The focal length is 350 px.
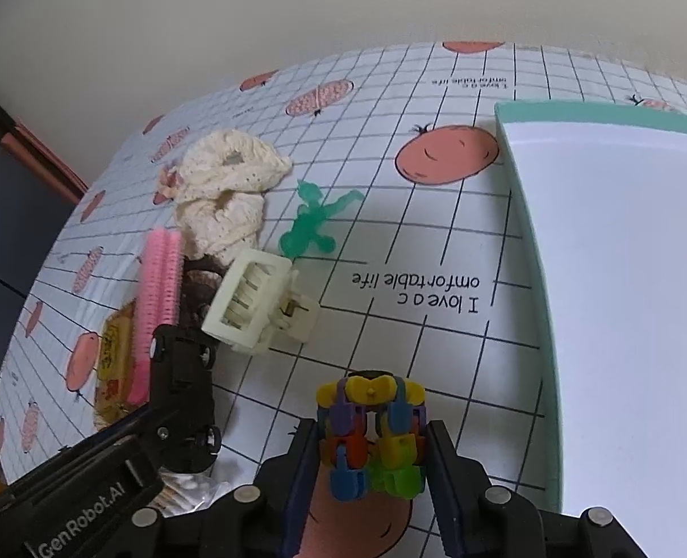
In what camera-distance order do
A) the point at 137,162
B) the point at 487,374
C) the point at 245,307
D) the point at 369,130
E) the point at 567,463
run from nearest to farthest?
the point at 567,463
the point at 487,374
the point at 245,307
the point at 369,130
the point at 137,162

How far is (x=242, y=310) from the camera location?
163 mm

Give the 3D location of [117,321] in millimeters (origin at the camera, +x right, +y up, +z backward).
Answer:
(-157, -23, -206)

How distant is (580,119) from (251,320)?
232 millimetres

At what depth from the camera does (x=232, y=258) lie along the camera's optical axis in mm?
206

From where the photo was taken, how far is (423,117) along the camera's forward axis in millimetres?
241

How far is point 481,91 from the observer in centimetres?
24.0

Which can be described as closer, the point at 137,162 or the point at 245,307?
the point at 245,307

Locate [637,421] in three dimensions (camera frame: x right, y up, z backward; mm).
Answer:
(120, -53, -96)

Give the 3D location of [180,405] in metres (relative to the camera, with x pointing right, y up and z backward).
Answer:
(-0.077, -0.055, -0.142)

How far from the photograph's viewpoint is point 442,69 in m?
0.28

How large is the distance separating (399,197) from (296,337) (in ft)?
0.33

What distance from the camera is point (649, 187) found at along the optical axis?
0.474 ft

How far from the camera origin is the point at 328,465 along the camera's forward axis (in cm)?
9.7

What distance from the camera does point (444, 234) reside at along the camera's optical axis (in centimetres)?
17.8

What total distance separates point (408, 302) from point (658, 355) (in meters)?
0.12

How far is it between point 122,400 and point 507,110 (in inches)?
11.45

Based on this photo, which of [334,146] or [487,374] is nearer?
[487,374]

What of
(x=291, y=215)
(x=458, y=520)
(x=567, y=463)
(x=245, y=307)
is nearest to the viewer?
(x=458, y=520)

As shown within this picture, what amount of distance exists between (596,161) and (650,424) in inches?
6.08

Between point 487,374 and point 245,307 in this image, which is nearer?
point 487,374

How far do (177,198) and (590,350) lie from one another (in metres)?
0.25

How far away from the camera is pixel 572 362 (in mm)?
121
